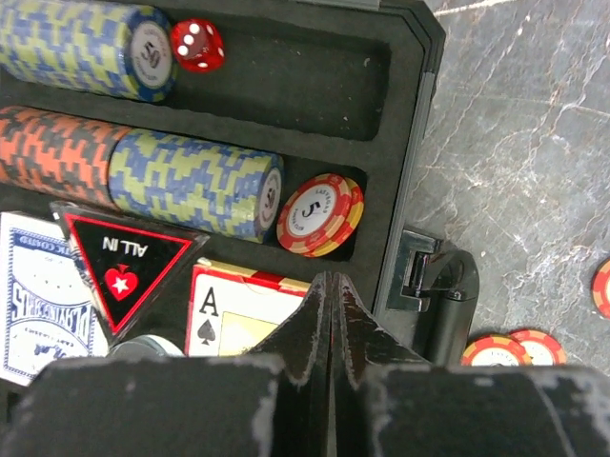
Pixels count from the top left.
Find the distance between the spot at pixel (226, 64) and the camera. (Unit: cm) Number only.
20.1
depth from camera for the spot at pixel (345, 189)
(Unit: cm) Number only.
17.4
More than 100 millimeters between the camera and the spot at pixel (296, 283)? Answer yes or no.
Yes
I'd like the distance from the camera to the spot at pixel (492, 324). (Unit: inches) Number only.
8.7
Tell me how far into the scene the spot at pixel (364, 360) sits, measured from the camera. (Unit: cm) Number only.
7.2
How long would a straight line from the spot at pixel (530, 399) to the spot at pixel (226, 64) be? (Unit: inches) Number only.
7.9
